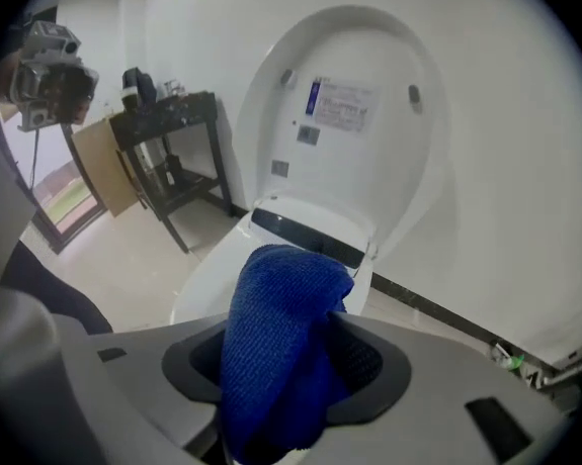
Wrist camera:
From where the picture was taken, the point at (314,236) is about 16.0 in away.
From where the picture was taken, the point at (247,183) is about 19.1 in away.
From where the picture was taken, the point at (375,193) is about 14.0 in away.
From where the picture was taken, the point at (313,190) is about 16.9 in away.
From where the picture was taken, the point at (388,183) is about 12.8 in away.
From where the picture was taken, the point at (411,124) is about 9.1 in away.
